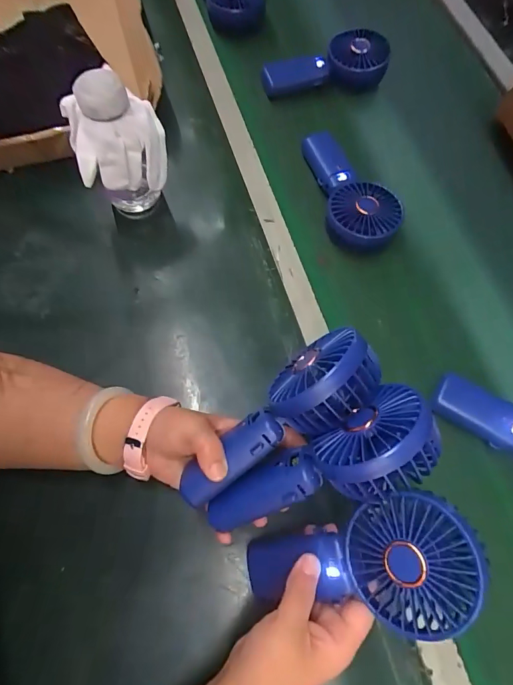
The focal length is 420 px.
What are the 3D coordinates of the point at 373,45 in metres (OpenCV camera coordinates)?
(0.163, -0.415, 0.581)

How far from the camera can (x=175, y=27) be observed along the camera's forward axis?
60.1cm

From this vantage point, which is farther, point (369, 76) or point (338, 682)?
point (369, 76)

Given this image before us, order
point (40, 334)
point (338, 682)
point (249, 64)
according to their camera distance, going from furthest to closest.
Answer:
point (249, 64) → point (40, 334) → point (338, 682)

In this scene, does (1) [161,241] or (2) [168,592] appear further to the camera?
(1) [161,241]

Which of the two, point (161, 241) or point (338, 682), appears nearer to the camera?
point (338, 682)

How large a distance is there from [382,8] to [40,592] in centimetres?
104.0

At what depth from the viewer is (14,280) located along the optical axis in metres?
0.459

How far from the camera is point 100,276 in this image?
48.4 cm

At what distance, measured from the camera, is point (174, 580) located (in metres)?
0.371

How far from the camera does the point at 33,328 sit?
44.8cm

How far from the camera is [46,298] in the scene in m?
0.460

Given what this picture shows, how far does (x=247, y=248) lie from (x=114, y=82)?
7.92 inches

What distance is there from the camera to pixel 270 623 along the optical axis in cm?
29.2

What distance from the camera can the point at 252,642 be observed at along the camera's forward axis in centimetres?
29.0

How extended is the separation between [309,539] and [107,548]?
192 mm

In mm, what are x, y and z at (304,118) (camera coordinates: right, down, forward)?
(75, -353, 657)

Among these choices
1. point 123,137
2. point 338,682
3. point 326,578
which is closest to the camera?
point 326,578

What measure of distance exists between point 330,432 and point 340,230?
0.862 ft

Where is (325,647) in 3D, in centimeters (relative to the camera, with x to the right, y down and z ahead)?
(4.7, 20.9, 28.5)

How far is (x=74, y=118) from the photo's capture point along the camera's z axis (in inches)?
15.19

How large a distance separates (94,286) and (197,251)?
0.411 feet

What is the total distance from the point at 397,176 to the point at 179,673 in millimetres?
866
